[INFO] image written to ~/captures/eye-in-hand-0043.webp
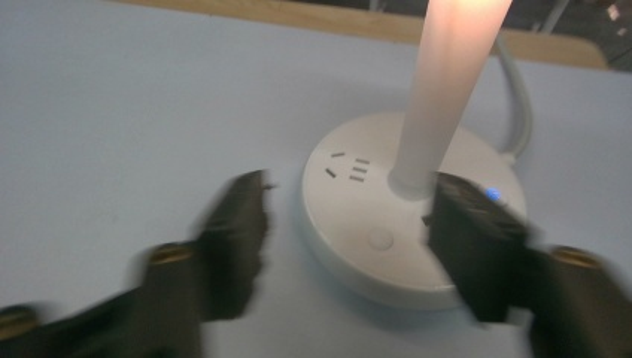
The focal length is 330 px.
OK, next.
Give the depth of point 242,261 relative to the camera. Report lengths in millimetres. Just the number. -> 72
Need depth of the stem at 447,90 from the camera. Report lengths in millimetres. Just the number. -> 113
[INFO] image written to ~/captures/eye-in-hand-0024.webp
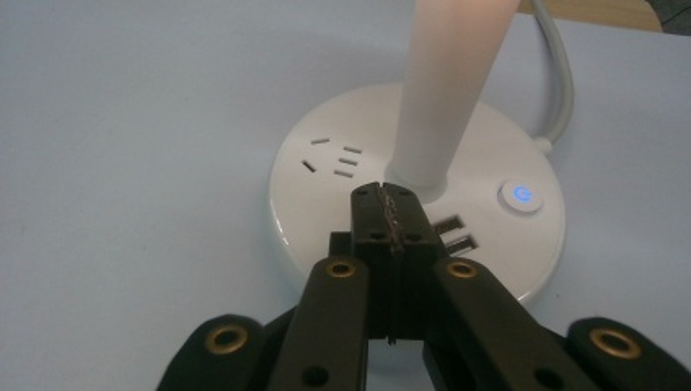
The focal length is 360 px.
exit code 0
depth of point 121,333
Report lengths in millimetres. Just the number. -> 136
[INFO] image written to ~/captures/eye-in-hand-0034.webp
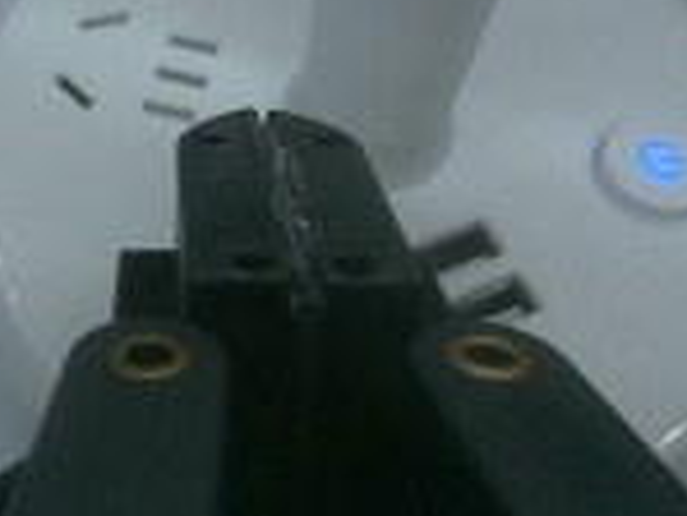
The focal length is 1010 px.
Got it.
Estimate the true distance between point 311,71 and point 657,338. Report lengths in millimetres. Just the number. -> 59
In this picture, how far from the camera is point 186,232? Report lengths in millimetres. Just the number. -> 84
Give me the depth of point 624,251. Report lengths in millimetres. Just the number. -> 145
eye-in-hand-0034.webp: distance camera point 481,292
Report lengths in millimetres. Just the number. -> 139
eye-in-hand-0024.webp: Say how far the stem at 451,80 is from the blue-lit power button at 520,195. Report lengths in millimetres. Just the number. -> 76
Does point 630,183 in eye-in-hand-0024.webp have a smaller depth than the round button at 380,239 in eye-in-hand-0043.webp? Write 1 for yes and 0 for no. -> 0
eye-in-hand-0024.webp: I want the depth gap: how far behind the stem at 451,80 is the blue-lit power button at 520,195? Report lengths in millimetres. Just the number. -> 56
